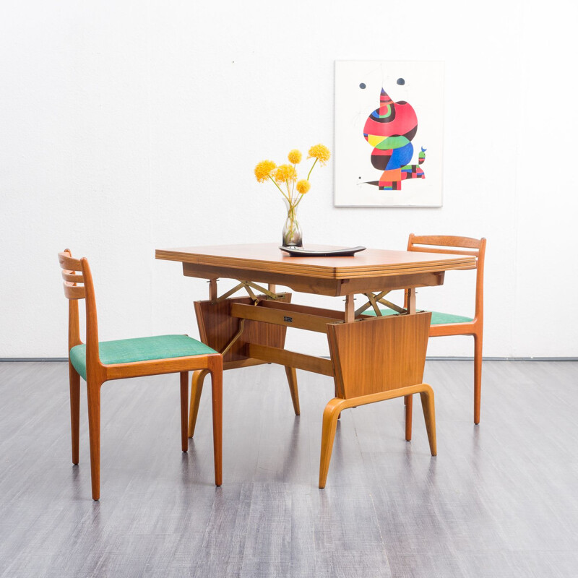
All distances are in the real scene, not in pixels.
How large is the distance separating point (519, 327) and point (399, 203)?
1080mm

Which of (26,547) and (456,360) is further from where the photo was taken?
(456,360)

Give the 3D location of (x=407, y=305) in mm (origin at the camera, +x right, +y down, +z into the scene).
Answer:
(414, 60, 2348)

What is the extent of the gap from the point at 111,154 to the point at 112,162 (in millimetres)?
47

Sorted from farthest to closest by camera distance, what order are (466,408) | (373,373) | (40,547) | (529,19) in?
(529,19)
(466,408)
(373,373)
(40,547)

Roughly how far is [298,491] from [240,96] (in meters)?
2.60

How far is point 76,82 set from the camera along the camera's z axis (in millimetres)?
3951

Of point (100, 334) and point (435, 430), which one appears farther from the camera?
point (100, 334)

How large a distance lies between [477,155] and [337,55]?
3.38ft

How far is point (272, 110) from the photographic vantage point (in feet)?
13.1

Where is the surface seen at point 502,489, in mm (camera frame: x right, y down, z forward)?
(688, 646, 2158)

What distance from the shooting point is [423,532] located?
187 centimetres

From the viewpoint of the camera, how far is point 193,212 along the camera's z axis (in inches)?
160

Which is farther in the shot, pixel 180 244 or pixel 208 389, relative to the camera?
pixel 180 244

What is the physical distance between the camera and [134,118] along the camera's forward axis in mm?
3984

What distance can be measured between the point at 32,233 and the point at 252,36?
5.78 feet

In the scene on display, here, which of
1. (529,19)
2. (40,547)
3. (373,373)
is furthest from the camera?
(529,19)

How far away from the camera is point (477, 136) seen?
4.02 meters

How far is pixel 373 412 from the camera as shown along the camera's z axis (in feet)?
9.90

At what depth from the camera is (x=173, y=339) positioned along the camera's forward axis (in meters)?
2.32

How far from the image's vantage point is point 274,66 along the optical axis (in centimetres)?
397

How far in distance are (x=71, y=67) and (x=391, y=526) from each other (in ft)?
10.7

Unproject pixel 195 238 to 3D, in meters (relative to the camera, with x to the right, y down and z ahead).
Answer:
(-0.57, -0.31, 4.07)
